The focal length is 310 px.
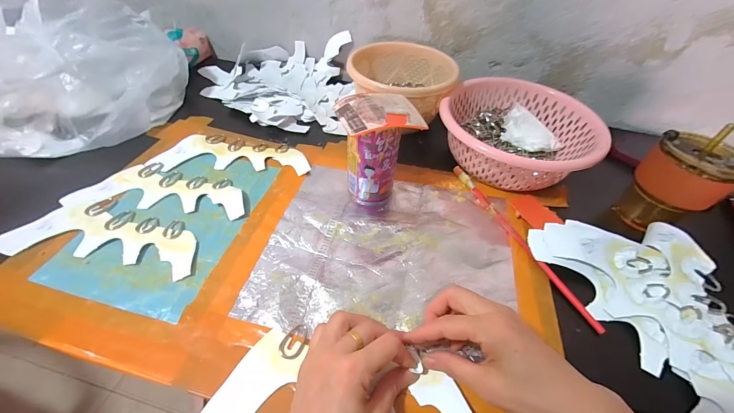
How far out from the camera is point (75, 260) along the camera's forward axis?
32.8 centimetres

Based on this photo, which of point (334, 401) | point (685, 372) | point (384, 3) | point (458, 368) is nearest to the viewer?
point (334, 401)

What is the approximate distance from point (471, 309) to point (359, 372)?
107mm

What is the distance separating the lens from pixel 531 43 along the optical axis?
0.532 metres

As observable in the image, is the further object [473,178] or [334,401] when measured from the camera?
[473,178]

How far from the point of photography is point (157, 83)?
0.497 m

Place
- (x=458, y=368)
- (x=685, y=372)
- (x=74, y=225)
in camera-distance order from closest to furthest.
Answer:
1. (x=458, y=368)
2. (x=685, y=372)
3. (x=74, y=225)

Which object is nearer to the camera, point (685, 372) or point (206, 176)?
point (685, 372)

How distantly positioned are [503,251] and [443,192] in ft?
0.377

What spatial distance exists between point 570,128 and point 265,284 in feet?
1.621

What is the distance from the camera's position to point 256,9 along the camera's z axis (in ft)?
2.030

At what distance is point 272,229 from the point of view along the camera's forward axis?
1.221 ft

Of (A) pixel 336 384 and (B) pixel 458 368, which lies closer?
(A) pixel 336 384

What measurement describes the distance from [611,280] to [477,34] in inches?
17.21

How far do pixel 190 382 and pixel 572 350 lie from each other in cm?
36.1

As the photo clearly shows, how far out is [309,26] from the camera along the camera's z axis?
0.614 meters

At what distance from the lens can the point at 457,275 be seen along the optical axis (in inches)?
13.74

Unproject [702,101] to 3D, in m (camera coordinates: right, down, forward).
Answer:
(0.560, -0.176, 0.518)

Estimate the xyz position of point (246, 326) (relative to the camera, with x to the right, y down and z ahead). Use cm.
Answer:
(-11.7, 11.6, 29.9)

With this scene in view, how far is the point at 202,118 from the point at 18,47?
0.229 m

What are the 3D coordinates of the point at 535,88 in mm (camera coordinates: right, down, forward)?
(276, -193, 507)

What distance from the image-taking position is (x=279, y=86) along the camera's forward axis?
560 mm

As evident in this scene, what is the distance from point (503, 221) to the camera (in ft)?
1.332
